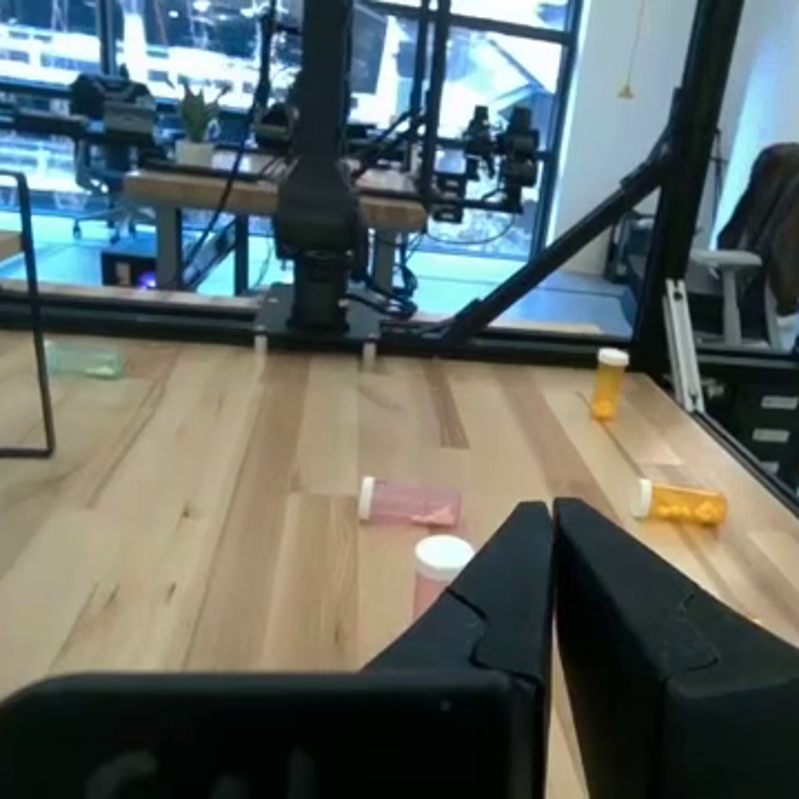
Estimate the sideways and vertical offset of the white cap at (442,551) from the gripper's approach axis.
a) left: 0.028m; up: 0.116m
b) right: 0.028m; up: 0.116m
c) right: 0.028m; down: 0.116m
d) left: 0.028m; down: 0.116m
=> d
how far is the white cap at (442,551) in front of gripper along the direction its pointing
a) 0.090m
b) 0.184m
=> b
